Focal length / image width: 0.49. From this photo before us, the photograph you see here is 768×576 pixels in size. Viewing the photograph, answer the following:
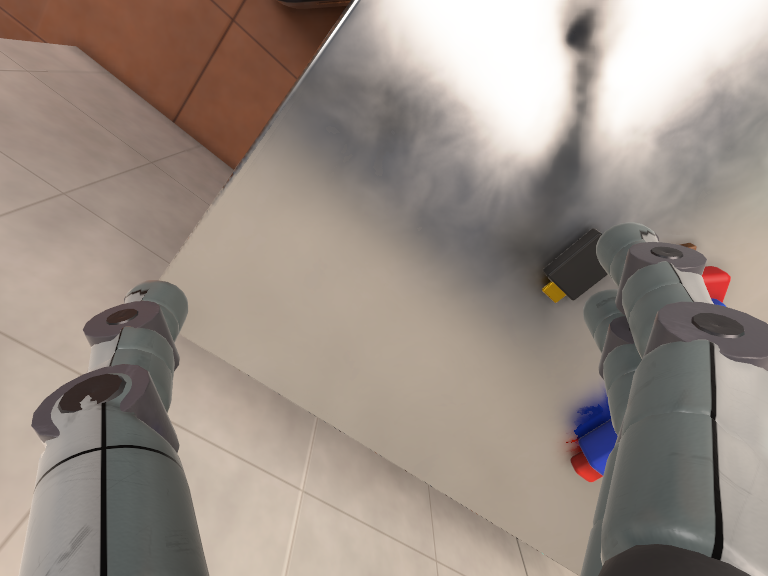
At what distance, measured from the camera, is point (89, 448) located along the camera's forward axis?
0.064m

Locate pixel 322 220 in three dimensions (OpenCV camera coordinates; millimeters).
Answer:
(-67, -73, 423)

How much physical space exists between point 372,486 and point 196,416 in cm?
35.0

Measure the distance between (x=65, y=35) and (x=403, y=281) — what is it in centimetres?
132.0

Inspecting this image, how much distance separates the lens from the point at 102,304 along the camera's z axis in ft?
1.982

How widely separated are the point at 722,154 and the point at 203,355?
2.458 ft

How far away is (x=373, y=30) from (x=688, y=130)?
1.034ft

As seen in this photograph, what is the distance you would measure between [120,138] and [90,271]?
0.489m

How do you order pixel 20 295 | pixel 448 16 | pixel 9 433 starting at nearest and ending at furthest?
pixel 448 16
pixel 9 433
pixel 20 295

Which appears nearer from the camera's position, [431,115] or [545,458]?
[431,115]

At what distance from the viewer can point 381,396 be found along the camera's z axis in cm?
54.2

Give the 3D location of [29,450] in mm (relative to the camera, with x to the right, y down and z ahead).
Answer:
(-384, 176, 422)

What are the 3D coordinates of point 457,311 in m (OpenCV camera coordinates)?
(0.090, 0.029, 0.476)

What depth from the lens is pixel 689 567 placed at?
1.41 inches

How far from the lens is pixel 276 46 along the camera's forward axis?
3.629 feet

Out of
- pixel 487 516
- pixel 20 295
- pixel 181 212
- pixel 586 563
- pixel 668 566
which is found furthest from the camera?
pixel 181 212

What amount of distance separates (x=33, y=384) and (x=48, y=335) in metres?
0.077

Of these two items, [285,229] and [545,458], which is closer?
[285,229]

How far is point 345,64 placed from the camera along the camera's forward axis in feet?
1.159

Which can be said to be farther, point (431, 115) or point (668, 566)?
point (431, 115)

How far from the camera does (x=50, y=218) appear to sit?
25.46 inches

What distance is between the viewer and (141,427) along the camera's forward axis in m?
0.071

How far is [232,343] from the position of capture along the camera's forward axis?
500 millimetres
